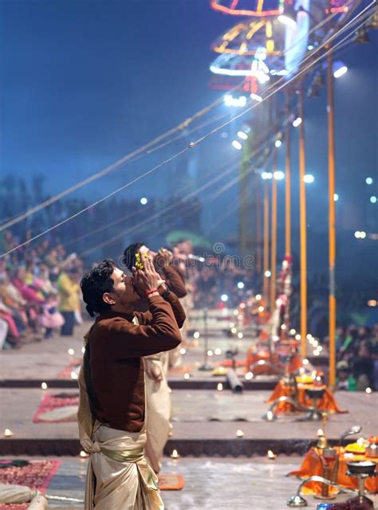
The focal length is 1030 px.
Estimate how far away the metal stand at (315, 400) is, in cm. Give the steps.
Edges: (315, 387), (316, 420)
True span ~ 35.2 cm
Apparent span = sqrt((316 - 315)**2 + (420 - 387)**2) = 33 px
Distance = focal length * true span / apparent span = 1030 * 35.2 / 33 = 1098.7 cm
